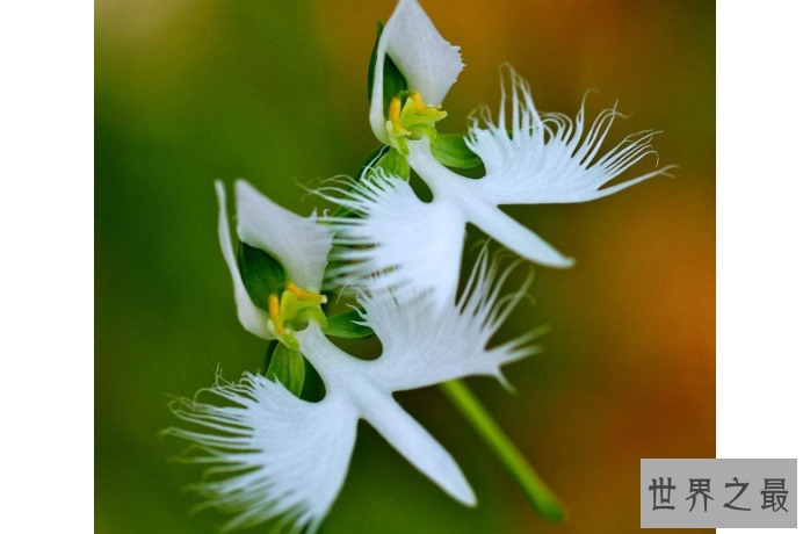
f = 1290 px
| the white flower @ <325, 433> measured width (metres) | 0.03 |
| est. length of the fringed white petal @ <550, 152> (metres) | 0.02 |
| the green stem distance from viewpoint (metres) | 0.10 |
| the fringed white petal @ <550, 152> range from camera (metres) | 0.11 |
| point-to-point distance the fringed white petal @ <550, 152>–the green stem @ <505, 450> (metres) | 0.03 |
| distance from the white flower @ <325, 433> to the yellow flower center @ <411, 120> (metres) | 0.03 |
